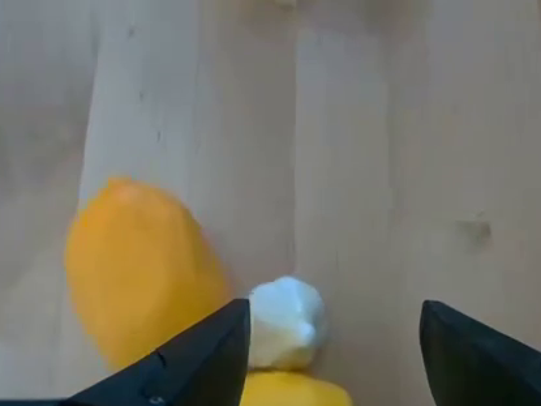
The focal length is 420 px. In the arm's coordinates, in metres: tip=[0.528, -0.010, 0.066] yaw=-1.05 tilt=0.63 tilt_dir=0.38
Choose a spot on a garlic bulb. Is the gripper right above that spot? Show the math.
Garlic bulb: at (284, 324)
Going straight down, the gripper lands at: (315, 326)
Offset right in the picture ≈ -0.011 m
Offset up in the picture ≈ 0.001 m
Picture right, in the arm's axes = (cos(yaw), sin(yaw)) = (cos(-1.05), sin(-1.05)) = (0.498, -0.867)
Picture up, in the arm's axes = (-sin(yaw), cos(yaw)) = (0.867, 0.498)
Move = offset right · picture right + offset up · picture up = -0.011 · (0.498, -0.867) + 0.001 · (0.867, 0.498) = (-0.005, 0.010) m
Goal = tip + move = (0.528, -0.010) + (-0.005, 0.010) = (0.523, 0.000) m
Length of the move = √((-0.005)² + 0.010²) = 0.011 m
Lined up (within 0.02 m)? 0.011 < 0.02, so yes
